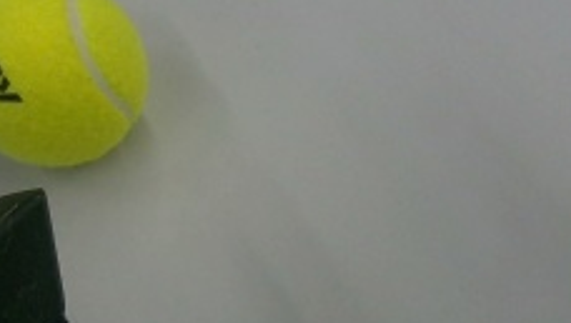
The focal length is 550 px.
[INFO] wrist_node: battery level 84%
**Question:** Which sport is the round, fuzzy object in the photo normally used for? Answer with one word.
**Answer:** Tennis

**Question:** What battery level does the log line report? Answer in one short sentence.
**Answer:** The log reports a battery level of 84%.

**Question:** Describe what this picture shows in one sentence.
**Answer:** A bright yellow-green tennis ball sits at the upper left on a plain pale grey surface, with a dark angular piece below it at the left edge.

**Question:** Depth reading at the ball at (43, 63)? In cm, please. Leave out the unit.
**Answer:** 16.9

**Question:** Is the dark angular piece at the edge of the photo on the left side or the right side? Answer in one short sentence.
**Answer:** It is on the left side.

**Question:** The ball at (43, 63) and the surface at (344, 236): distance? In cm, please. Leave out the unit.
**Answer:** 11.8

